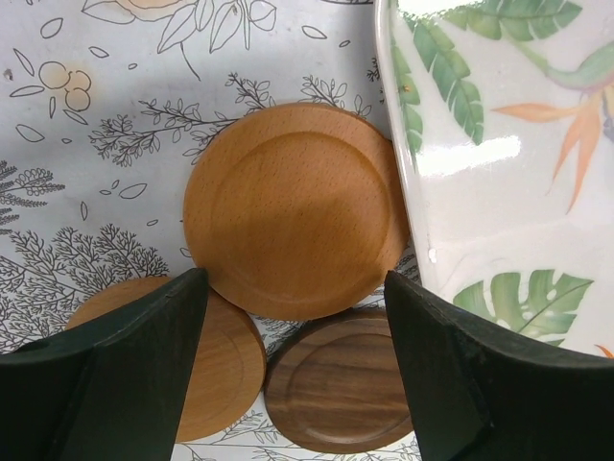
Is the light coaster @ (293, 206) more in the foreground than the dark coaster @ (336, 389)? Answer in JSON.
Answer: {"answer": true}
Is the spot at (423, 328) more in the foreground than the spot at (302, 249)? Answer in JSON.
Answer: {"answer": true}
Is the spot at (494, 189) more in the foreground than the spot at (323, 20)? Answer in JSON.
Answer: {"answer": false}
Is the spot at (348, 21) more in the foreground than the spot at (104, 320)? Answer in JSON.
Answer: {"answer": false}
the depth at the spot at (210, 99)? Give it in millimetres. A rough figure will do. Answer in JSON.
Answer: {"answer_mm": 133}
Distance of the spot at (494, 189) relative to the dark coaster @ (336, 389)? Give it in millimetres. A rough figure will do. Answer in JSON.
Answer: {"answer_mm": 116}
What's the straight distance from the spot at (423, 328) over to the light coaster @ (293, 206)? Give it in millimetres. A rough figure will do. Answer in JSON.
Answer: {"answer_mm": 66}
